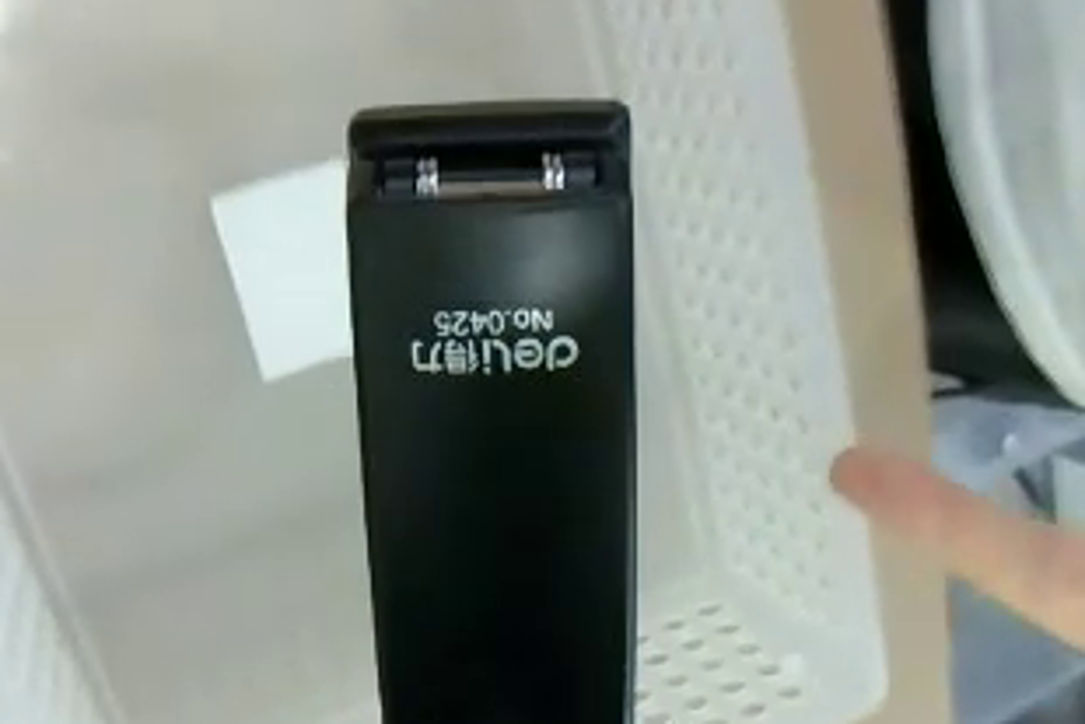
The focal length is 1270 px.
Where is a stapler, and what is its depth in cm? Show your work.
Location: (495, 617)
Edge pixels: (373, 590), (636, 584)
Apparent size = √((636 − 373)² + (590 − 584)²) = 263 px
Physical size ≈ 2.8 cm
Distance = focal length × physical size ÷ apparent size = 1270 × 2.8 ÷ 263 = 13.5 cm
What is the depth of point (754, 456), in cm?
34.1
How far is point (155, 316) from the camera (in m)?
0.310
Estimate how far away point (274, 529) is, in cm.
33.8
